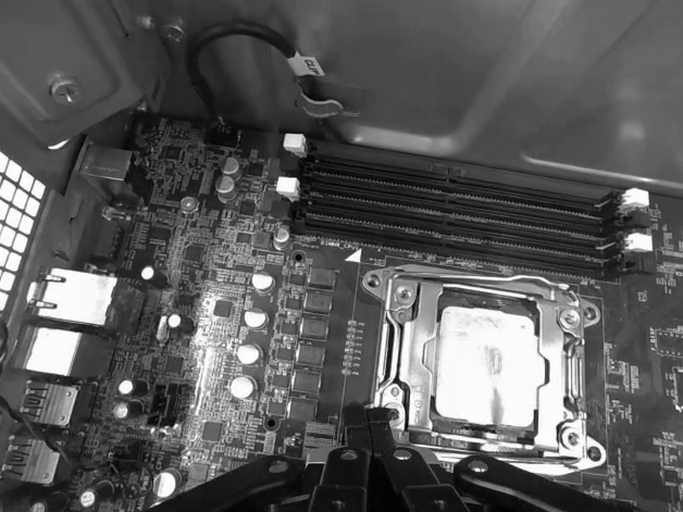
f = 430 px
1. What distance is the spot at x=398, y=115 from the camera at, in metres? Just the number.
0.183
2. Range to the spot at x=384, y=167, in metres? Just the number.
0.192
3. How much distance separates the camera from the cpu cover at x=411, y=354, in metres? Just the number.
0.167
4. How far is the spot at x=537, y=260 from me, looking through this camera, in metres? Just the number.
0.187
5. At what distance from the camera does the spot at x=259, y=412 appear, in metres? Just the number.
0.162
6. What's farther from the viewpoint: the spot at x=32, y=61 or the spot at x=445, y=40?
spot at x=445, y=40
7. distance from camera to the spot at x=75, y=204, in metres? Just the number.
0.155
